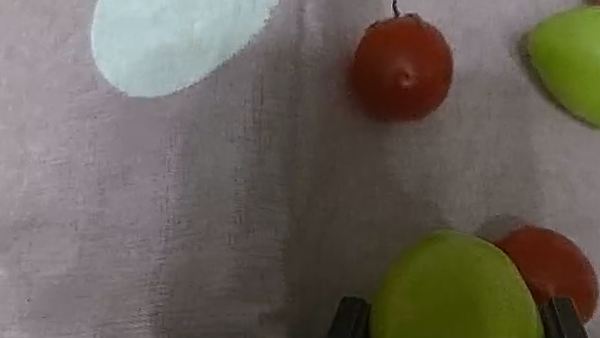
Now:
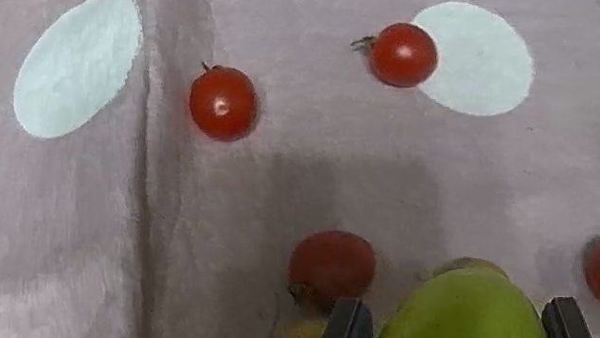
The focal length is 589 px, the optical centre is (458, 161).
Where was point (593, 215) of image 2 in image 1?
out of view
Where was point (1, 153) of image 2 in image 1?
[67, 106]
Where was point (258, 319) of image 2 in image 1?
out of view
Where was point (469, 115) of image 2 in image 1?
out of view
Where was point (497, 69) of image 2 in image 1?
out of view
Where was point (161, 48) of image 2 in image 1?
out of view
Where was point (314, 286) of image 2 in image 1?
out of view
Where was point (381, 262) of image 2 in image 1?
out of view
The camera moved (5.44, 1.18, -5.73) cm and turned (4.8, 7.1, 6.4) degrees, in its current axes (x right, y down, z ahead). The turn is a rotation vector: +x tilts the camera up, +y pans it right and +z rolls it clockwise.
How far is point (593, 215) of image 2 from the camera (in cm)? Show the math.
Same point in image 1: out of view, so can't triangulate
Depth by eye: about 25.4 cm
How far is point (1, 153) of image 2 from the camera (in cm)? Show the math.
Same point in image 1: (67, 106)
Lens distortion: too large to triangulate
Depth by eye: about 17.8 cm
